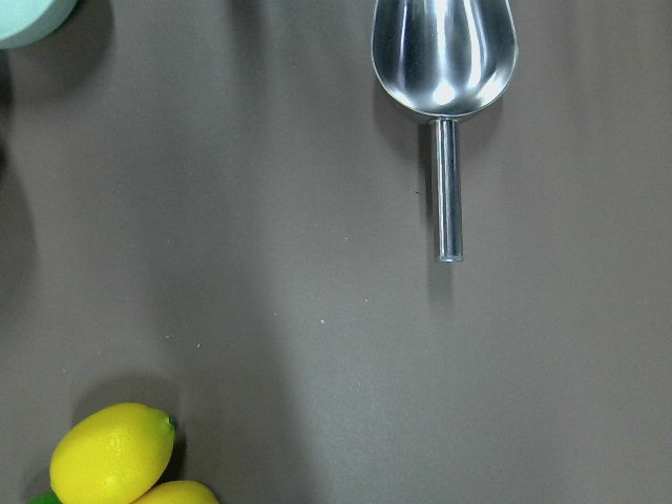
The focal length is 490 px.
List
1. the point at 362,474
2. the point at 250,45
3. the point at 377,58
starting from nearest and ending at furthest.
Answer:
1. the point at 377,58
2. the point at 250,45
3. the point at 362,474

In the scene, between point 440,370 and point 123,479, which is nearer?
point 123,479

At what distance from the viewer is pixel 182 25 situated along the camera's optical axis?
14.09 inches

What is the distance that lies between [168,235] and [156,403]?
132 millimetres

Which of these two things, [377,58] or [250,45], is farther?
[250,45]

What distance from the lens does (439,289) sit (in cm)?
37.3

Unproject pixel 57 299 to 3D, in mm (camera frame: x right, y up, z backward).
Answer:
(-215, -38, -372)

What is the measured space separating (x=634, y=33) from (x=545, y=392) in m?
0.279

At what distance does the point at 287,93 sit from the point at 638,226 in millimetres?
285

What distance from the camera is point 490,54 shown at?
0.330 m

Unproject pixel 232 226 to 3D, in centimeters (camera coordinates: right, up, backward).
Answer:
(-8.0, 1.8, -36.9)

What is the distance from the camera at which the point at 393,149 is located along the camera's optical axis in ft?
1.199

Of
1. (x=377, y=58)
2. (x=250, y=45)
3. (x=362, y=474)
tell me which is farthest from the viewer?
(x=362, y=474)

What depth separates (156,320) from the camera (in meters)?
0.374

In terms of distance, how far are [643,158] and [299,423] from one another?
33.2cm

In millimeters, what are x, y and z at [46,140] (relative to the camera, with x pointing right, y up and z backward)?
(-218, 83, -363)

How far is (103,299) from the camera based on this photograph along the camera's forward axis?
372 millimetres

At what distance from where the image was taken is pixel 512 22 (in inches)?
12.82

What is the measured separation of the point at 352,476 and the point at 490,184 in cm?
25.2

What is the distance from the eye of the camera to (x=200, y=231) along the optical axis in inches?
14.53

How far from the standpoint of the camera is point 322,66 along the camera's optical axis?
0.361m

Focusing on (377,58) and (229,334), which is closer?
(377,58)
